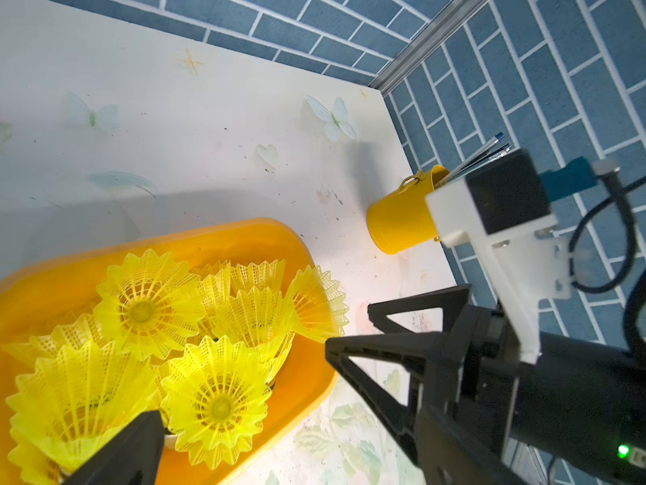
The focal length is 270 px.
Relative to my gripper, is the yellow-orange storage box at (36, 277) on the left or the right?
left
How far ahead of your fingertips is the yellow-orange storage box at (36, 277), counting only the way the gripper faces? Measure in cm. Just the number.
7.3
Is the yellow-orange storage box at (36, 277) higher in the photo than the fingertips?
yes
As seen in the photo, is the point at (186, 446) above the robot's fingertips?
no
